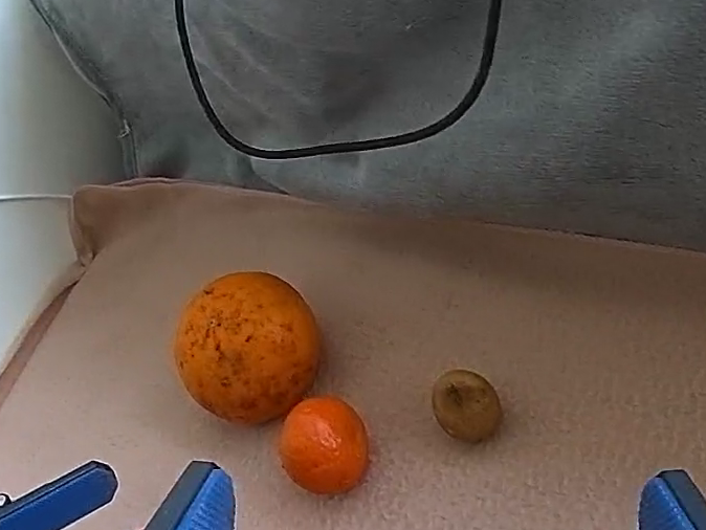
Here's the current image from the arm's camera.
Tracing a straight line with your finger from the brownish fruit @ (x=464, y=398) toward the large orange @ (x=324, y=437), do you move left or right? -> Left.
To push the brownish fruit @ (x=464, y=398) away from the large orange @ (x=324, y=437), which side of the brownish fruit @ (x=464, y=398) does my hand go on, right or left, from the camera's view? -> Left.
